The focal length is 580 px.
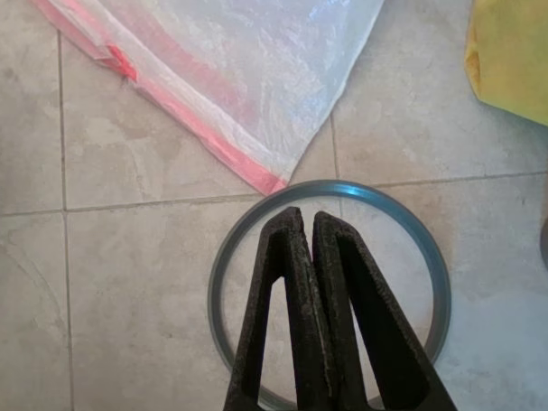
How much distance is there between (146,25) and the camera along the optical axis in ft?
2.140

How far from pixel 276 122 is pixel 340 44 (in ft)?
0.347

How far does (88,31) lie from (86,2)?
0.107 ft

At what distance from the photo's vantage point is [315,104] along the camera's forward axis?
0.634 m

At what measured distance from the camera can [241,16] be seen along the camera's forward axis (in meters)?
0.640

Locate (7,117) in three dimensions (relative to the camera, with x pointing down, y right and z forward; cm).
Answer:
(-9.9, -30.4, 65.3)

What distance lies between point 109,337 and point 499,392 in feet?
1.388

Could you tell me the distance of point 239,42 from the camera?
0.642m

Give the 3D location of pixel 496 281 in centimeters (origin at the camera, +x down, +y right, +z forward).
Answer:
(8.3, 24.1, 61.6)

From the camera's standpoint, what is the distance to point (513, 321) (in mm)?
609

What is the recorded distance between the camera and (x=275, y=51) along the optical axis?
0.636 m

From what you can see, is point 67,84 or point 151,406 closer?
point 151,406

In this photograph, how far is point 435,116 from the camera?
0.647 m

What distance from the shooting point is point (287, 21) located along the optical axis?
2.070ft

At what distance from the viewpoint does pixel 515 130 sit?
64.2 cm

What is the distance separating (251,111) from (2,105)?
11.26 inches

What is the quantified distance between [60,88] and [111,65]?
0.220 ft

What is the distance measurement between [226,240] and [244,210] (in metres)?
0.040

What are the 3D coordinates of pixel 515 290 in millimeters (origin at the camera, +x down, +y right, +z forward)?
(92, 261, 614)
